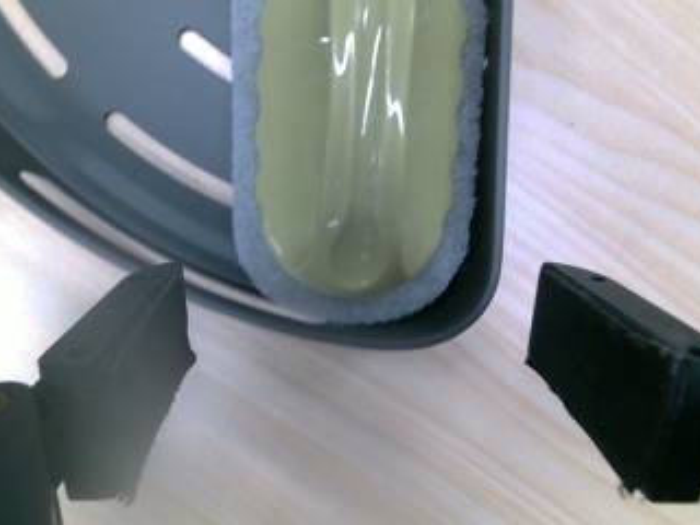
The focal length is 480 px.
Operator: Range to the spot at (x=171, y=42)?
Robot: 16.7 cm
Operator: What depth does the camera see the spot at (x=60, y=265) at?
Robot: 17.8 cm
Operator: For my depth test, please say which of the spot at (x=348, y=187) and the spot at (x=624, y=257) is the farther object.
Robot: The spot at (x=624, y=257)
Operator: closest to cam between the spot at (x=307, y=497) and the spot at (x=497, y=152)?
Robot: The spot at (x=497, y=152)
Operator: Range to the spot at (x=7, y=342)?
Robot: 18.1 cm
